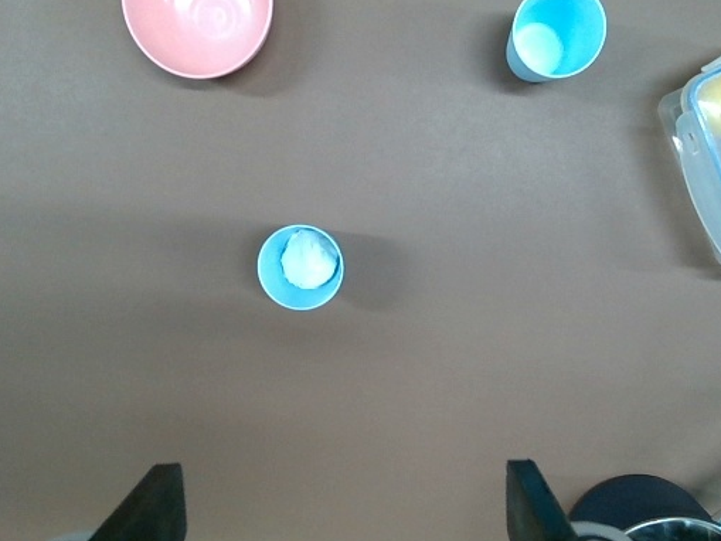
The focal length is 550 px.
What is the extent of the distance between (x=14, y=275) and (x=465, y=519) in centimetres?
55.8

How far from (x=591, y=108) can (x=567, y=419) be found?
325 millimetres

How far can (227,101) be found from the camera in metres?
0.55

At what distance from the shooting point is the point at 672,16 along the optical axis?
1.658 feet

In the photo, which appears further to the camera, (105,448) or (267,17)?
(105,448)

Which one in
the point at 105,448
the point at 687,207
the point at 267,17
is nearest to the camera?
the point at 267,17

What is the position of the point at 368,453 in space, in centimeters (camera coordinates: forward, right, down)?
(60.2, 1.0, 20.2)

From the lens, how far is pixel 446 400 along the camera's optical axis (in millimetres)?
586

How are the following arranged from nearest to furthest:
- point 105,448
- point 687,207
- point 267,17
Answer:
point 267,17 < point 687,207 < point 105,448

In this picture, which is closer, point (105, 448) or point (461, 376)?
point (461, 376)

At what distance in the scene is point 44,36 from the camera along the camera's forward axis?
21.77 inches

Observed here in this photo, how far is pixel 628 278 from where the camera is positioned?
55.0cm

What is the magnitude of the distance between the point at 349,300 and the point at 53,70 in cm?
37.8

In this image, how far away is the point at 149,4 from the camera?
50.6cm

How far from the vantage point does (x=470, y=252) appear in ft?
1.83

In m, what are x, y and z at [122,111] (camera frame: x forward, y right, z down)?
(0.560, -0.240, -0.161)

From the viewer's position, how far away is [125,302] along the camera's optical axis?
1.948 feet

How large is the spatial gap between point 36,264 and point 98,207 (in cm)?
9.5

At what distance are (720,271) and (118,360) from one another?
0.64 m

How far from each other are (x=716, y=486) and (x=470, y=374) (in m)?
0.30

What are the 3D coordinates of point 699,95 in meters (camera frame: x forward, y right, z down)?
(0.449, 0.287, -0.148)

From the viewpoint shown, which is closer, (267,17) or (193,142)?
(267,17)

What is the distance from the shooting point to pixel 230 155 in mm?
560
